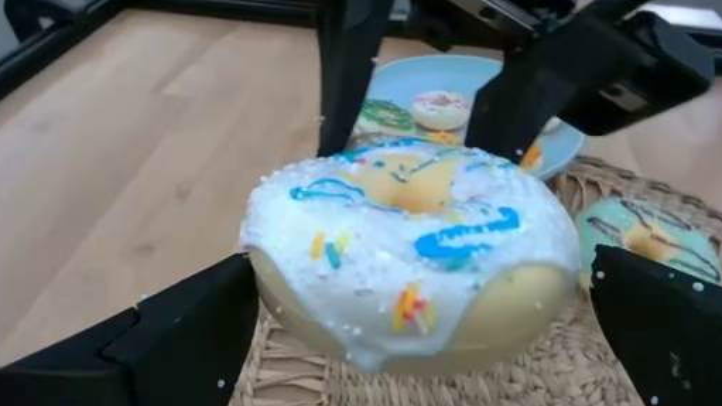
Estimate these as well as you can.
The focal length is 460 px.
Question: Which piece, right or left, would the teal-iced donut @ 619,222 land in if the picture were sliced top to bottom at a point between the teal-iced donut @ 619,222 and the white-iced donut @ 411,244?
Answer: right

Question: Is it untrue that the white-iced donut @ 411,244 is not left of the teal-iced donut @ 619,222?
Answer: yes

